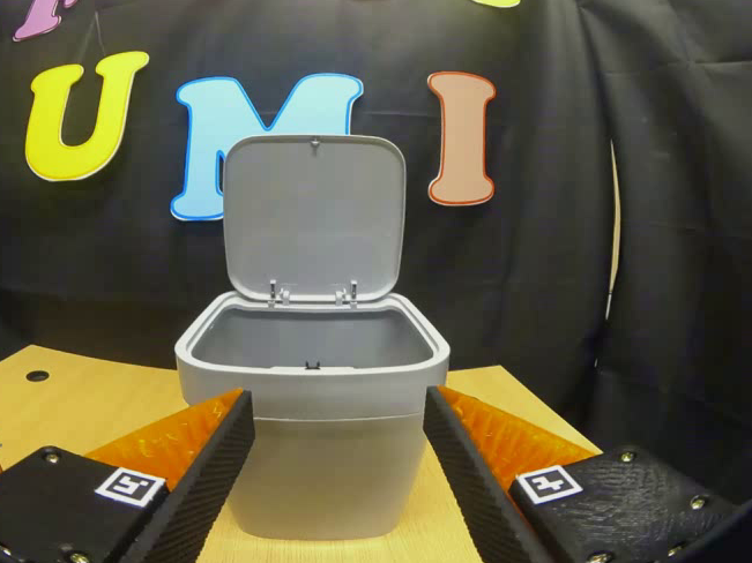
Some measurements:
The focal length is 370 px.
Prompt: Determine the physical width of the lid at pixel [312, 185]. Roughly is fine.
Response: 8 in.

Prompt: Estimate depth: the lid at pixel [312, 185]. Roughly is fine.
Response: 15 in.

